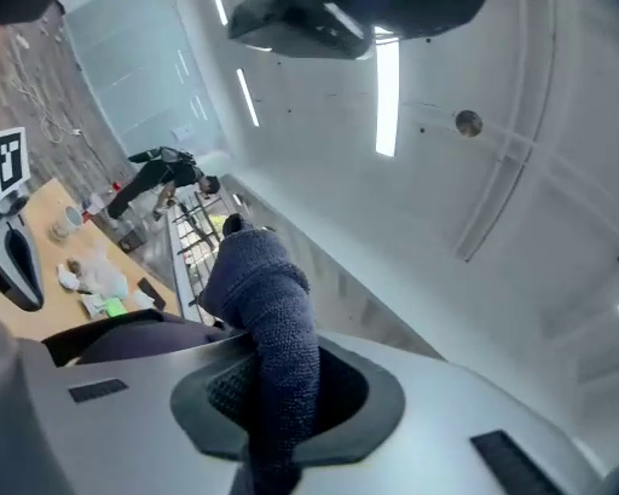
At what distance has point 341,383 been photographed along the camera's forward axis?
6.8 centimetres

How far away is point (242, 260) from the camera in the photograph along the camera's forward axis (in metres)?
0.081

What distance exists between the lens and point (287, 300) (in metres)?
0.075

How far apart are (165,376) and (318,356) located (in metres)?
0.061

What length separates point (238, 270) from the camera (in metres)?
0.079

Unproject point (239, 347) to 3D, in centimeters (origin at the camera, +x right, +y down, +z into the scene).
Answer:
(-3.1, 4.6, 7.4)

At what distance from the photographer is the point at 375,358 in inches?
2.72

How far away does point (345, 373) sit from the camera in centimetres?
6.7

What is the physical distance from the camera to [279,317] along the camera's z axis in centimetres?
7.2

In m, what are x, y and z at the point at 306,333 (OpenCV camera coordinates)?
(-0.001, 0.036, 0.074)

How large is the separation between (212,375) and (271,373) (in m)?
0.025

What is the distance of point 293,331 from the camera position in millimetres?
71

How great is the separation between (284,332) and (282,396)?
0.030m

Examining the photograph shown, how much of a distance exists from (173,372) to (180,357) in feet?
0.034

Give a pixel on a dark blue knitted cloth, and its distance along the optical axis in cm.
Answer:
[272,318], 7.1 cm
